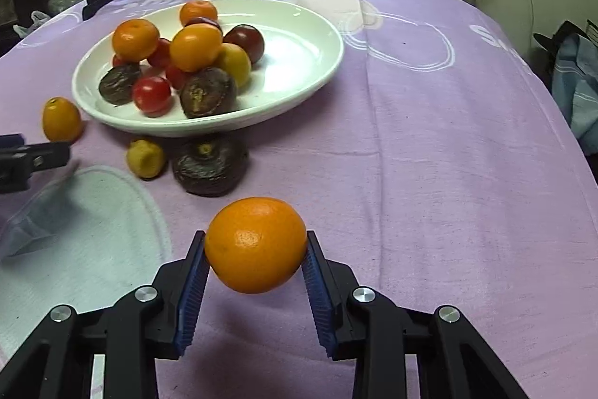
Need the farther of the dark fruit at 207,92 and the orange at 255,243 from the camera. The dark fruit
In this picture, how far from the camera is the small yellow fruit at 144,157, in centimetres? Around 17.9 cm
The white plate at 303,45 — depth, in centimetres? Around 28.2 cm
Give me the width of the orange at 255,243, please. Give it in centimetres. Around 3.7 cm
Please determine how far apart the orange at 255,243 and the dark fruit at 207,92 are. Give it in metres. Around 0.126 m
